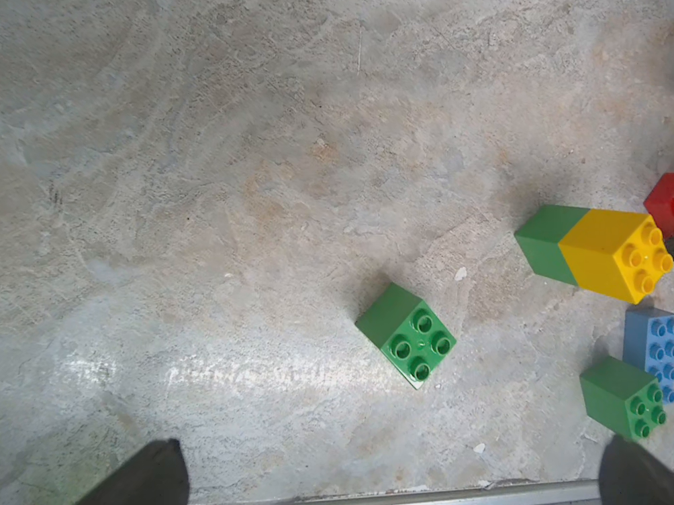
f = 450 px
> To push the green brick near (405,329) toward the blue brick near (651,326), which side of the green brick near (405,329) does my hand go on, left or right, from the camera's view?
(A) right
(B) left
(B) left
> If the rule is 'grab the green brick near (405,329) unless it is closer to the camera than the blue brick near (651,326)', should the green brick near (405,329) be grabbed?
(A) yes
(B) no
(B) no
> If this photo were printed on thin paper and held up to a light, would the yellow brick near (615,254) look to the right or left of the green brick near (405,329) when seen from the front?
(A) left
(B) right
(B) right
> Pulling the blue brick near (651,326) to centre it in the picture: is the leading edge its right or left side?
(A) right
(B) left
(B) left
